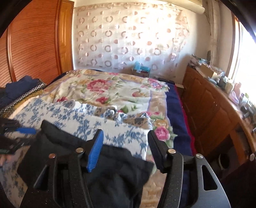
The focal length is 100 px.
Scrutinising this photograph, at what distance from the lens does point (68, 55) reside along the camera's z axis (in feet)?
5.629

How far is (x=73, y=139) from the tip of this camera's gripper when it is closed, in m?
0.146

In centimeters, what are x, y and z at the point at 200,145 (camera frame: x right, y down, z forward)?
(92.3, 48.6, 87.8)

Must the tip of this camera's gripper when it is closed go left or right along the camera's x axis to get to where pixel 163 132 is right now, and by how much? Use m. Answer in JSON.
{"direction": "right", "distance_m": 0.242}

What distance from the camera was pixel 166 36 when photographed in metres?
1.313

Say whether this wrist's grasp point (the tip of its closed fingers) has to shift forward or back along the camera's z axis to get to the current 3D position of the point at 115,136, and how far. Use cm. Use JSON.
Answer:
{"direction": "forward", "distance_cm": 10.6}

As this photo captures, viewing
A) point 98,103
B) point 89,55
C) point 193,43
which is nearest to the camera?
point 98,103

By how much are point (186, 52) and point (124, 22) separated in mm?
1270

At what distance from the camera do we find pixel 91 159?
67mm

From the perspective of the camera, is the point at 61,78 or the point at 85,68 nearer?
the point at 61,78

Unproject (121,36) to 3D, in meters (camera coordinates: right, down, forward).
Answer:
(-0.061, -1.280, 1.487)

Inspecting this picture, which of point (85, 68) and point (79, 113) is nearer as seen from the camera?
point (79, 113)

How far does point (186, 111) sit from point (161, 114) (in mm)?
1071

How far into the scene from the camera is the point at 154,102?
2.746 ft

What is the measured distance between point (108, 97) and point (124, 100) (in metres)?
0.145

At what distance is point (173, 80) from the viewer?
177.7 cm

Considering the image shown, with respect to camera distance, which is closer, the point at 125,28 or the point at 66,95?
the point at 66,95

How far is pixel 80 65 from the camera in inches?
77.66

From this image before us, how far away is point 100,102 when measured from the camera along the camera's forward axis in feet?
2.497

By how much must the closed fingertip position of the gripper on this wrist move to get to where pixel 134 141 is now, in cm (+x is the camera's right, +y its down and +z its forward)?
(2.1, 4.9, 9.9)

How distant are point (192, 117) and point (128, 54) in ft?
5.150

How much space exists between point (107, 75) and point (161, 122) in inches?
35.43

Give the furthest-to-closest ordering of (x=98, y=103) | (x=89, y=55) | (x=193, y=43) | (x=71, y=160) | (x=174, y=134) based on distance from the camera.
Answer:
(x=89, y=55) → (x=193, y=43) → (x=98, y=103) → (x=174, y=134) → (x=71, y=160)

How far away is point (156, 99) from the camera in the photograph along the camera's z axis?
0.878 meters

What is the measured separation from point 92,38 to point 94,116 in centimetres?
196.9

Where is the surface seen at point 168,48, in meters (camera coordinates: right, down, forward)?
(0.782, -1.038, 1.427)

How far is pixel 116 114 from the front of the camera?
1.825 ft
